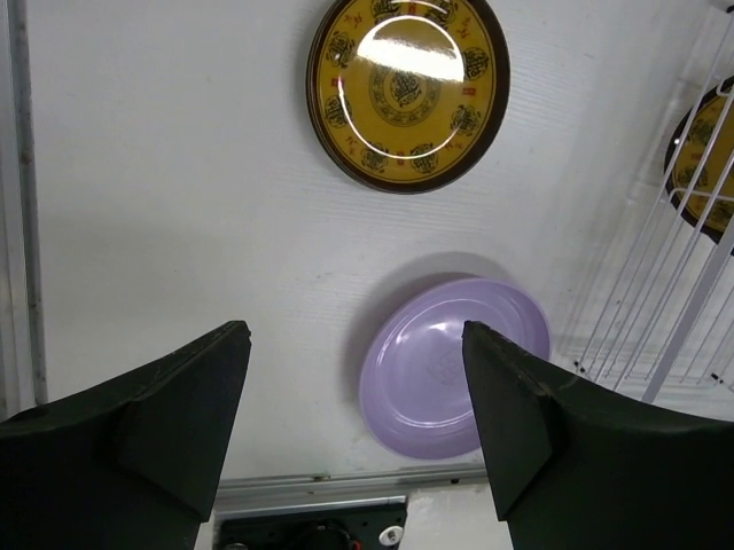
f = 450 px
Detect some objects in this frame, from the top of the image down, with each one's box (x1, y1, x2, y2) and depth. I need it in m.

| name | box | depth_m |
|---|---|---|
| yellow patterned plate | [307, 0, 509, 194] | 0.331 |
| white wire dish rack | [577, 9, 734, 419] | 0.517 |
| yellow patterned plate | [665, 78, 734, 243] | 0.399 |
| purple plate | [359, 278, 550, 459] | 0.437 |

